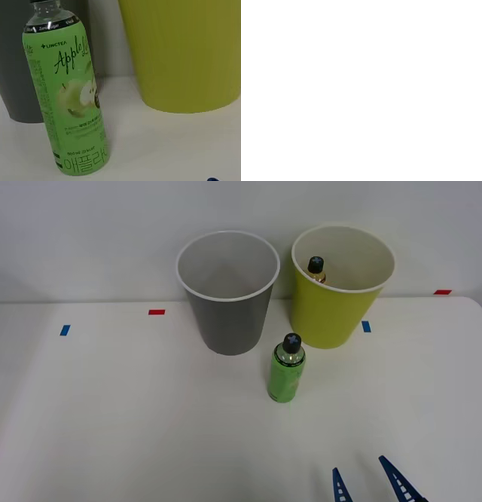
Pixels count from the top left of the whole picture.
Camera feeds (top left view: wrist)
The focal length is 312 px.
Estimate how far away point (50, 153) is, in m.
0.403
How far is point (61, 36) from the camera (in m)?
0.283
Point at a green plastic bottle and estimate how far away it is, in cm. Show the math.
Position in the image: (66, 83)
Opposite edges: (32, 82), (93, 69)
Apparent span = √((93 - 32)² + (82 - 69)²) = 62 px
Physical span ≈ 6.2 cm
Depth = focal length · physical span / apparent span = 312 · 6.2 / 62 = 31.2 cm
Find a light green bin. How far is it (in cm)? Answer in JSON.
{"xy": [184, 16], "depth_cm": 37.8}
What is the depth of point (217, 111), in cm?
43.7
